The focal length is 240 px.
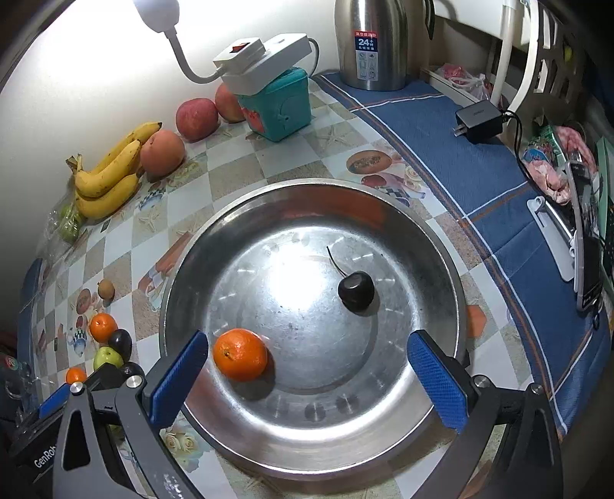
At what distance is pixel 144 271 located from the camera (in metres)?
0.23

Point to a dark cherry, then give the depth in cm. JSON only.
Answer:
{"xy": [356, 291], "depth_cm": 16.6}

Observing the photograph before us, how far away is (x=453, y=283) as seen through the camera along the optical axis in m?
0.14

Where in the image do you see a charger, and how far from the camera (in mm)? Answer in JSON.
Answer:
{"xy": [480, 123], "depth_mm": 205}

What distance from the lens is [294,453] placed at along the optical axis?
0.13 meters

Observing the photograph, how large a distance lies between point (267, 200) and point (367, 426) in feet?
0.67

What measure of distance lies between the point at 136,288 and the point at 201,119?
0.871ft

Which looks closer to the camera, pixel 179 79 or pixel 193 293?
pixel 193 293

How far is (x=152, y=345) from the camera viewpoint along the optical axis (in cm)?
19.3

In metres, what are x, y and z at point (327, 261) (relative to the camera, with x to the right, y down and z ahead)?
(0.019, -0.002, 0.200)

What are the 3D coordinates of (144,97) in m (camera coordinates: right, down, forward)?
(-0.293, -0.303, 0.270)

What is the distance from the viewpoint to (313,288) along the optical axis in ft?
0.64

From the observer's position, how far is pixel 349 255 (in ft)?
0.65

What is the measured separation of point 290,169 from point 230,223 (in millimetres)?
100

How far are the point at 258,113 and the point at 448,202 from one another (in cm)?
23.9

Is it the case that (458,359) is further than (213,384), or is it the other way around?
(213,384)

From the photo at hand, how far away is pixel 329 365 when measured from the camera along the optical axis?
0.17m

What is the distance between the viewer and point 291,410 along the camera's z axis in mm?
155

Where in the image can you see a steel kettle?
(370, 42)

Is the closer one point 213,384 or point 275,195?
point 213,384

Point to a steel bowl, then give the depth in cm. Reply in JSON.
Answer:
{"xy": [430, 246], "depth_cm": 15.8}
